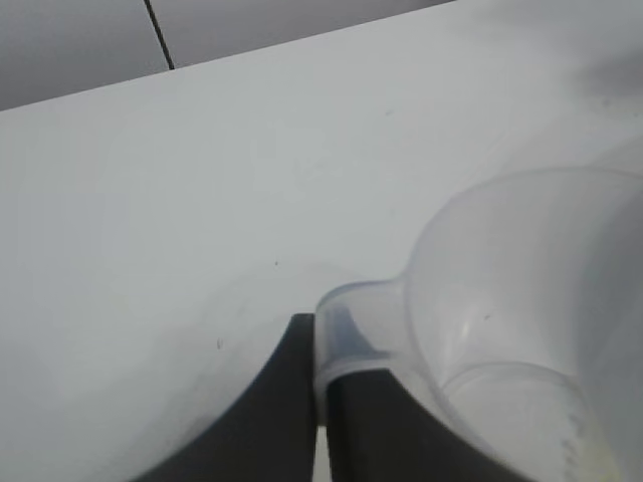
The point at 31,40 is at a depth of 380 millimeters.
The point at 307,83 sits 312 millimeters from the camera.
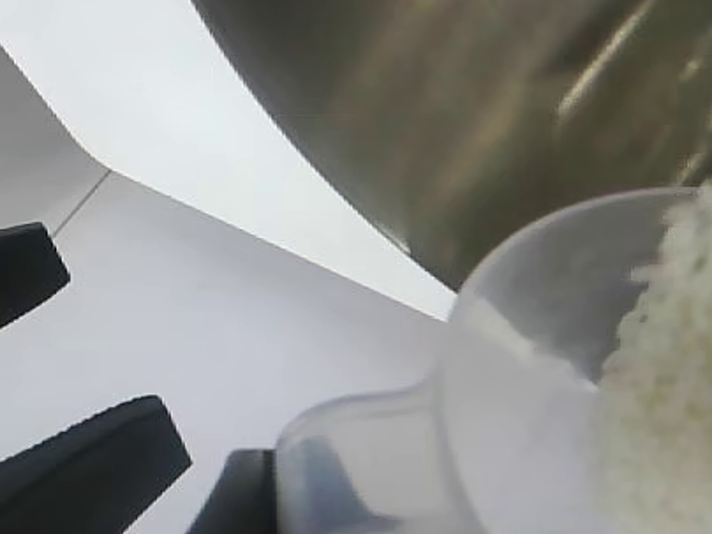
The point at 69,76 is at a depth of 561 millimeters.
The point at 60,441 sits 173 millimeters from the camera.
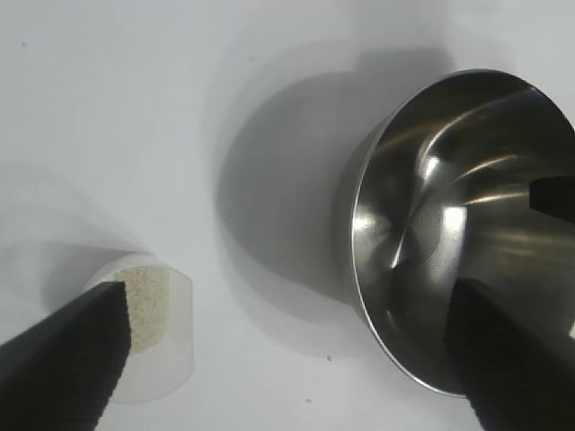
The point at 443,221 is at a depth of 367 millimeters.
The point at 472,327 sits 110 millimeters from the camera.
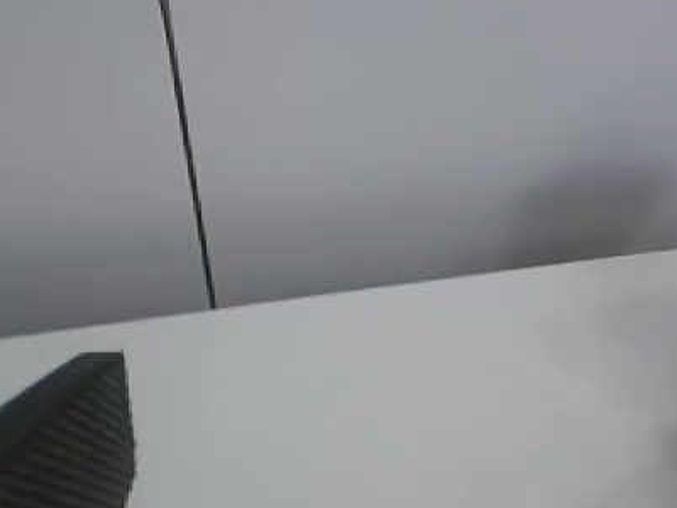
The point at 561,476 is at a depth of 402 millimeters.
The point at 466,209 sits 598 millimeters from the camera.
